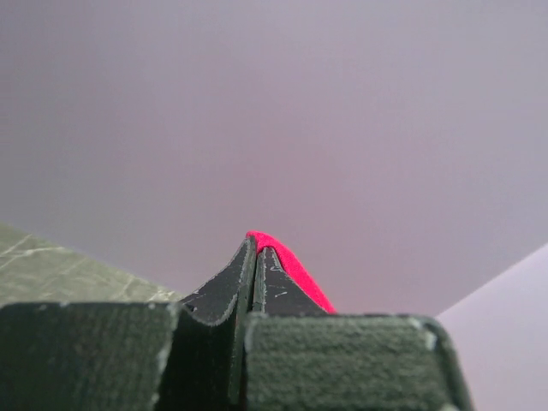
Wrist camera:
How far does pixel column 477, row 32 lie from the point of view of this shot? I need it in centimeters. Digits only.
52.8
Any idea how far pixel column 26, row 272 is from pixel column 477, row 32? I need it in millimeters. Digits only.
907
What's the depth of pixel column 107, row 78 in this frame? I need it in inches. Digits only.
21.2
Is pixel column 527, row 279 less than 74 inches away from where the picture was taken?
Yes.
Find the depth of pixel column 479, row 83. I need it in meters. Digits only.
0.576
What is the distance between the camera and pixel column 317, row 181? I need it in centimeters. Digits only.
67.4
